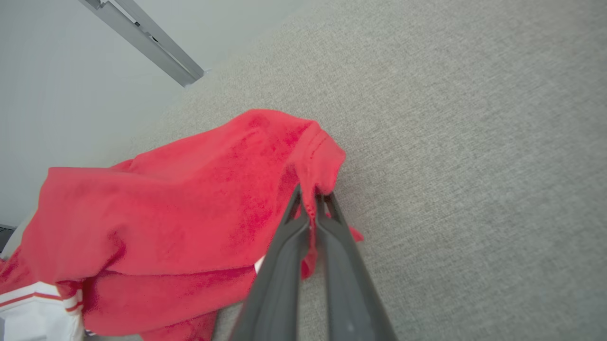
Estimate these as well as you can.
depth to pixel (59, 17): 17.3 inches
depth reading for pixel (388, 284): 4.9 inches
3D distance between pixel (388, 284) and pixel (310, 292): 1.8 inches
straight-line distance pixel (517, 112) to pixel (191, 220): 8.4 inches
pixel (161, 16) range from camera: 19.5 inches
